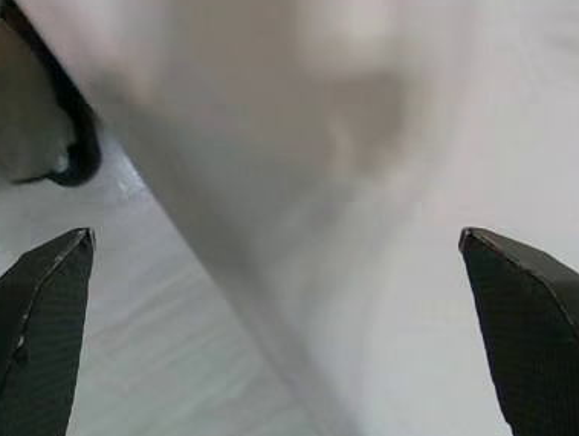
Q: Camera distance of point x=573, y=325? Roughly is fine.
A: 83 mm
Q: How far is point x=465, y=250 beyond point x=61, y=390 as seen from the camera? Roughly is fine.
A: 28 mm
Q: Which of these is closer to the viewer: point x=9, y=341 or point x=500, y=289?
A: point x=9, y=341
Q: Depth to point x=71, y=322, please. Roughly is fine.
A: 95 mm
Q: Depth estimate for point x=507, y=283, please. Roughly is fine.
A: 99 mm
